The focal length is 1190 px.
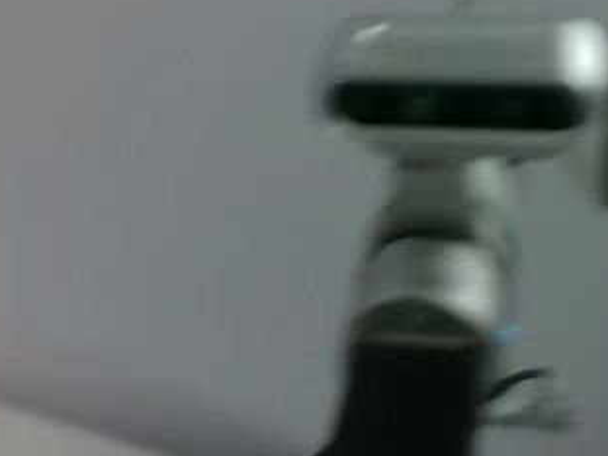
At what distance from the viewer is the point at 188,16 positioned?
829mm

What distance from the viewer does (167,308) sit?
0.857 m

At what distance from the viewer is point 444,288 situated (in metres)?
0.424

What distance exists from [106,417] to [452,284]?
499mm

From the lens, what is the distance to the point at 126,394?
34.13 inches

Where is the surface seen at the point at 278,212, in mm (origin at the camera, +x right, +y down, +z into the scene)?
(-18, -11, 847)

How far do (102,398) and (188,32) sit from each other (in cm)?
27.0

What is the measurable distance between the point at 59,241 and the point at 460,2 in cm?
32.8

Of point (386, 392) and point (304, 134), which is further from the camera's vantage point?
point (304, 134)

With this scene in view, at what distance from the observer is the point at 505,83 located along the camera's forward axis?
0.407 meters

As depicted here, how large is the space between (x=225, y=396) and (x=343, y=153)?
19.6 centimetres

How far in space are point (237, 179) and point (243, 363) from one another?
0.439 ft

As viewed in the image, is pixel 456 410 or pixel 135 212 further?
pixel 135 212

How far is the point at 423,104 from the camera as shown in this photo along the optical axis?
0.418 metres

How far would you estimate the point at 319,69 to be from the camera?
2.733ft

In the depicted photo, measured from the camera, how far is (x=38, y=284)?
857mm

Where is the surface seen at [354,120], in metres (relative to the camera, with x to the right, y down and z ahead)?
(0.018, -0.039, 0.428)

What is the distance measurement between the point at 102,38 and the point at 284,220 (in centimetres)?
17.8

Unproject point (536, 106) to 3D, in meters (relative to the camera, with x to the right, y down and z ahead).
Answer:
(0.079, -0.041, 0.405)

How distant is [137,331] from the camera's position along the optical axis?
2.822 feet
